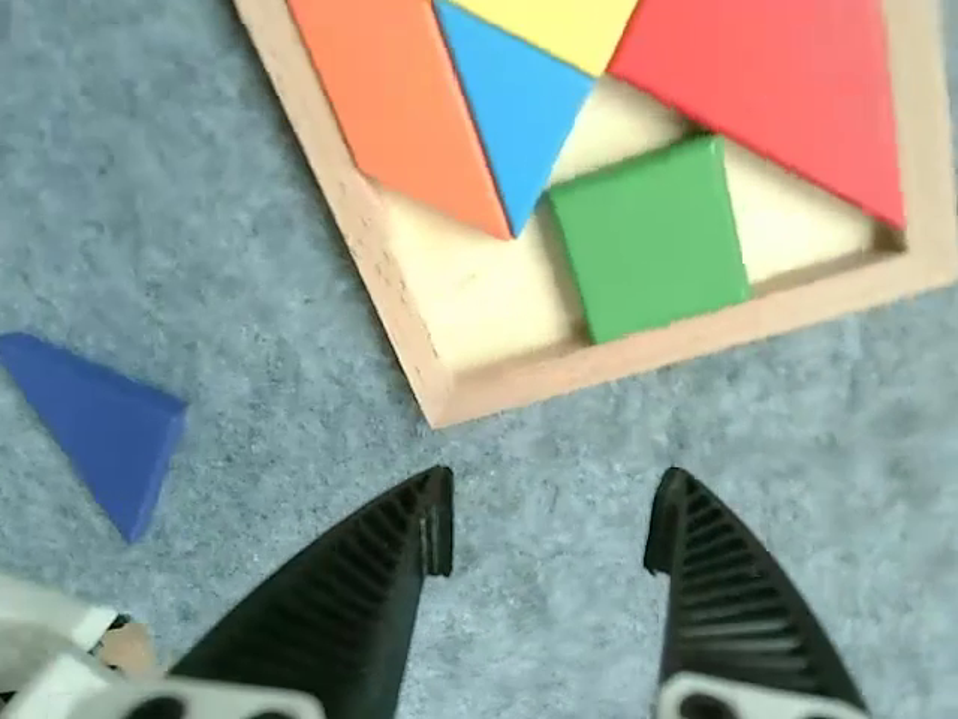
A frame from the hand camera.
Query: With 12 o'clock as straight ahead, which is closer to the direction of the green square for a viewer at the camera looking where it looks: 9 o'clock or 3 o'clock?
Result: 3 o'clock.
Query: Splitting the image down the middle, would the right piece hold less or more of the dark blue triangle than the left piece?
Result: Less.
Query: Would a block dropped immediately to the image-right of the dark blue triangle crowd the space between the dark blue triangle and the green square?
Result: Yes.
